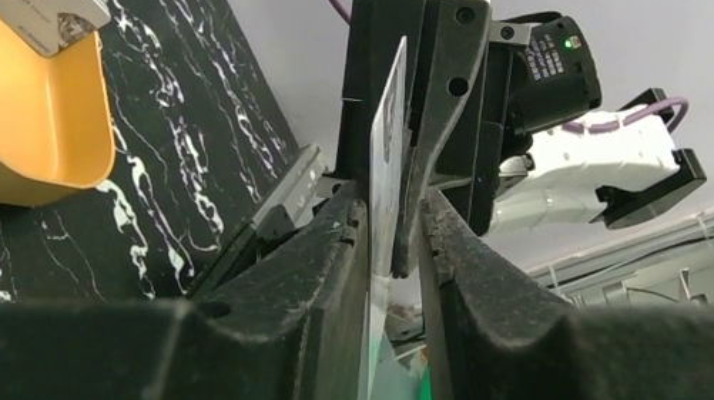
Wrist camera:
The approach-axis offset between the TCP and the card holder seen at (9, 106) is 16 centimeters.
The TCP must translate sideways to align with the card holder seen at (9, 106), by 23 centimeters left.
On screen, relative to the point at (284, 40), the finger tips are lower.
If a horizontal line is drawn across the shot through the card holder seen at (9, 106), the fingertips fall below it.
